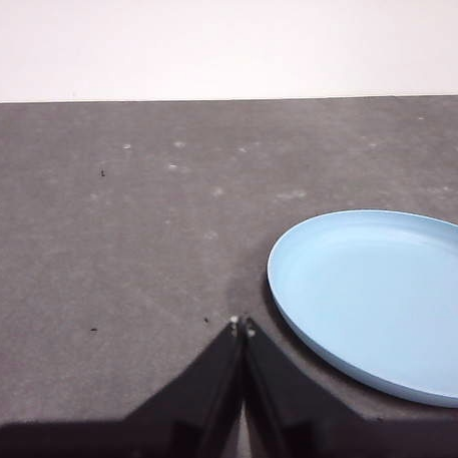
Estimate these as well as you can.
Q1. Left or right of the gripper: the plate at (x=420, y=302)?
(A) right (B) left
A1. A

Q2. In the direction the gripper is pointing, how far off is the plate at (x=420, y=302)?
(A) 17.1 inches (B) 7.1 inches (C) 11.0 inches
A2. B

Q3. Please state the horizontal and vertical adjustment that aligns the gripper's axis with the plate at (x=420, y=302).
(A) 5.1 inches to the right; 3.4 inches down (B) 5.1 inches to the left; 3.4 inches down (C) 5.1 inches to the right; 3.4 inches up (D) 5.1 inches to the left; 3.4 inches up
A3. A

